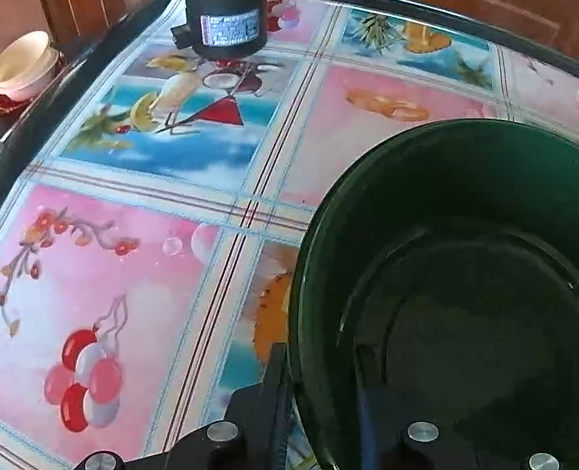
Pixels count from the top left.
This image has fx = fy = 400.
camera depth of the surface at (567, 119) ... 0.248 m
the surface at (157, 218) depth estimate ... 0.188 m
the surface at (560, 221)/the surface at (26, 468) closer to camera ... The surface at (26, 468)
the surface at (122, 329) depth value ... 0.158 m
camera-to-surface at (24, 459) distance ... 0.124 m
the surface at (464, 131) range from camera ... 0.142 m
